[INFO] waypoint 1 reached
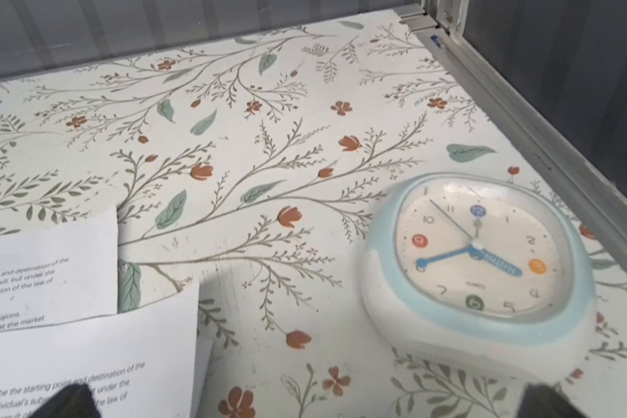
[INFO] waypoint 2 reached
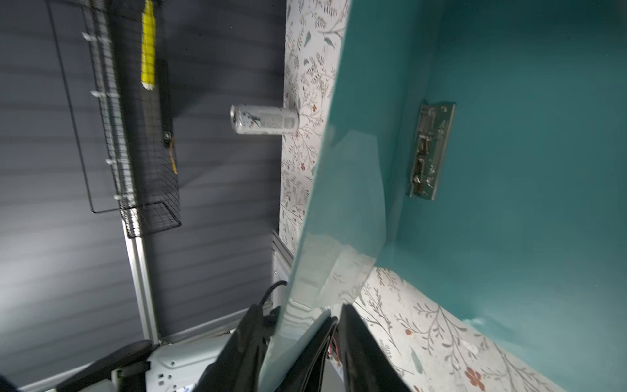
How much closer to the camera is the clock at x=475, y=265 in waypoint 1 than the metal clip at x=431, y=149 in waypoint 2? 5.1 cm
